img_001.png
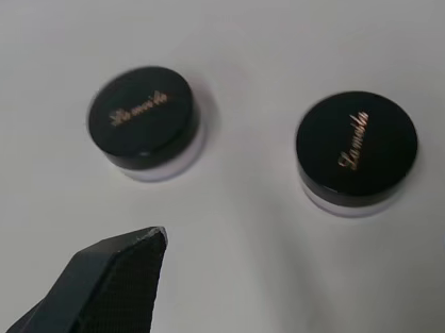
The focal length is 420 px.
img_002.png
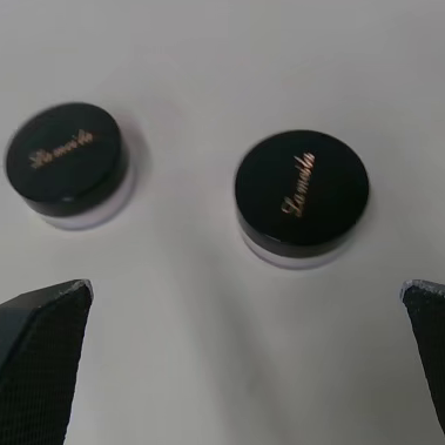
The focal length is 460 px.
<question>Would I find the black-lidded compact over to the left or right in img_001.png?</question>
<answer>right</answer>
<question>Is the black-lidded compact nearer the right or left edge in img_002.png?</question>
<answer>right</answer>
